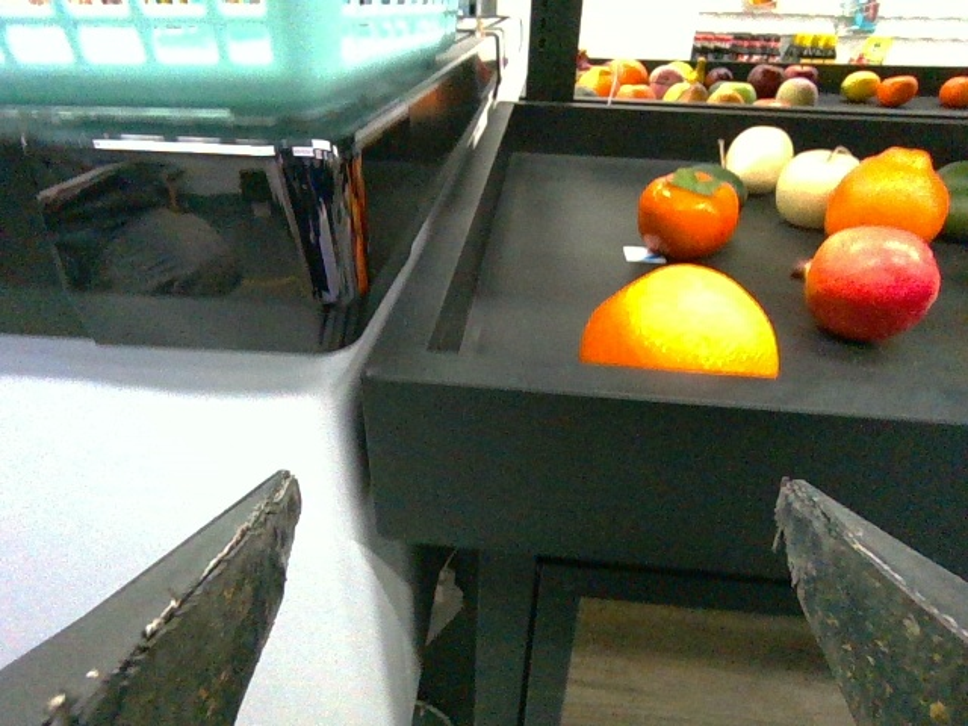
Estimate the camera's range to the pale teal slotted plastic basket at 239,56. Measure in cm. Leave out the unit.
19.7
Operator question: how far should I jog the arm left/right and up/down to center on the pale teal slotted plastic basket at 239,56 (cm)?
8.9 to the left, 6.0 up
